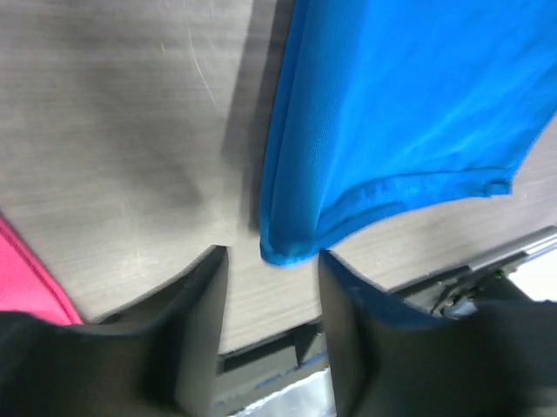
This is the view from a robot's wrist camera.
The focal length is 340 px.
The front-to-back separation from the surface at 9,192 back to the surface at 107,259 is 0.038 m.
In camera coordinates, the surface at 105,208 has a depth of 0.126 m.
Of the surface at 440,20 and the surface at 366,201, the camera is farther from the surface at 366,201.
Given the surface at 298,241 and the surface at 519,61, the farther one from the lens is the surface at 519,61.
